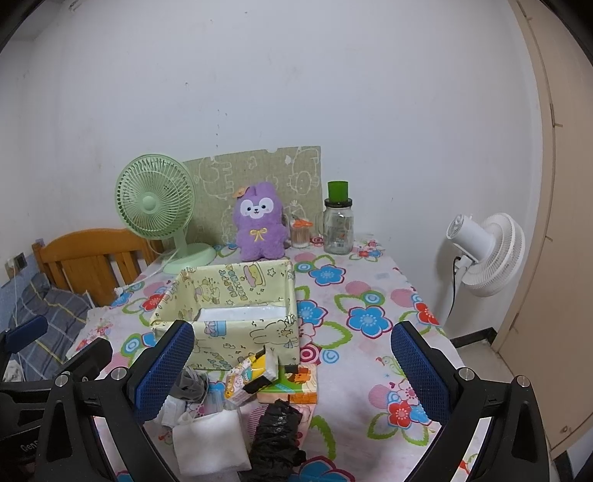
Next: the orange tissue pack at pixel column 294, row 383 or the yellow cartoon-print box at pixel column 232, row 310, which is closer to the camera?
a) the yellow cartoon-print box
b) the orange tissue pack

b

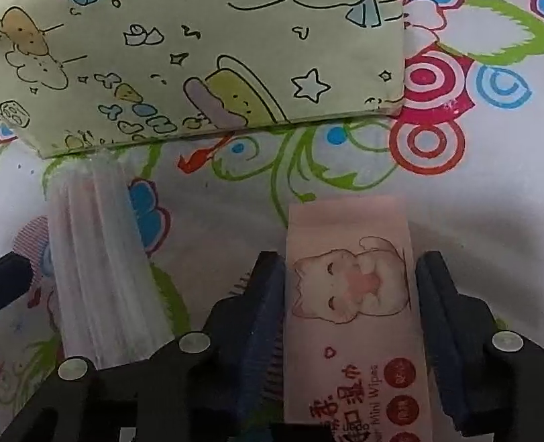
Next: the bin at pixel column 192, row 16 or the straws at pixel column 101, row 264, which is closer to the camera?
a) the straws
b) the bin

b

